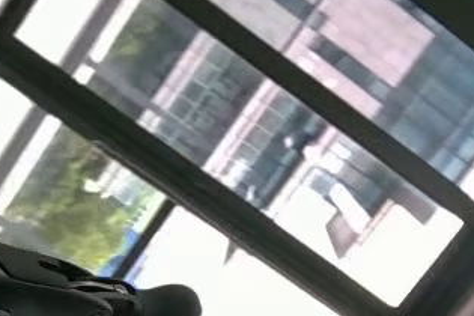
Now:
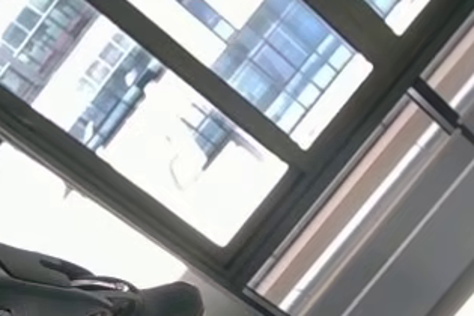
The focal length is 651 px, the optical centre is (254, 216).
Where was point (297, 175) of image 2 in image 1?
[471, 230]
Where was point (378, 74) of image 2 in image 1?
out of view
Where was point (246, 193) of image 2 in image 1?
[411, 256]
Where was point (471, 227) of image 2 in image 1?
out of view
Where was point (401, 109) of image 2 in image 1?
out of view
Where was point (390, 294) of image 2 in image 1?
out of view
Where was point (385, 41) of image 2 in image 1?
out of view
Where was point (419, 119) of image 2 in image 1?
out of view
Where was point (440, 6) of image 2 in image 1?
out of view
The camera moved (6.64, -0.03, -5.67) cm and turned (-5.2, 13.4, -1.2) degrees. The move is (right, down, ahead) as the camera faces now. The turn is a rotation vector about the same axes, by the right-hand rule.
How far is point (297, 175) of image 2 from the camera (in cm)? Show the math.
Match in image 1: (471, 230)
Lens distortion: small
Corrected for the turn = (471, 230) rotated by (5.2, -13.4, 1.2) degrees = (312, 174)
Parallax in x = 312 - 297 = 15 px
Pixels from centre = 312 - 254 = 58 px
Depth = (focal length * move right - pixels from centre * move ahead) / parallax = (651 * 6.64 - 58 * (-5.67)) / 15 = (4322.64 - (-328.86)) / 15 = 4651.5 / 15 = 310.1 cm
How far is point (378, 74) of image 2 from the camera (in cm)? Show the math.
Match in image 1: out of view, so can't triangulate
Depth ~ 311.2 cm
